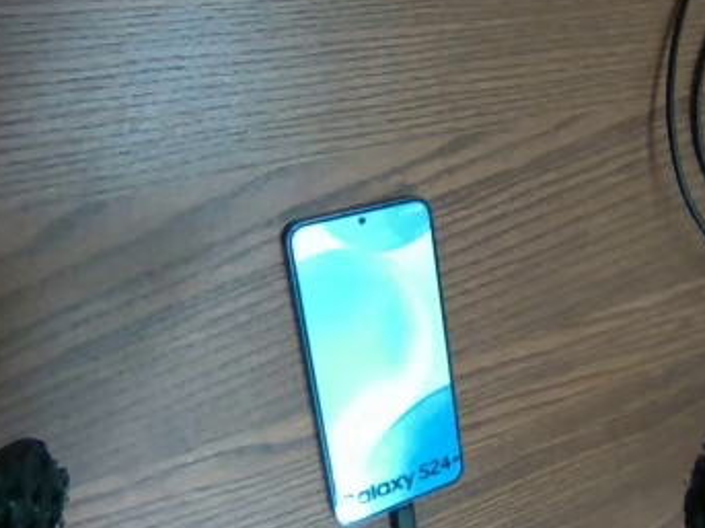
Q: 10 centimeters of clearance, enough for the phone? Yes or no?
A: yes
Q: Report the depth value at the phone. Tell me briefly.
A: Approximately 31.8 centimeters.
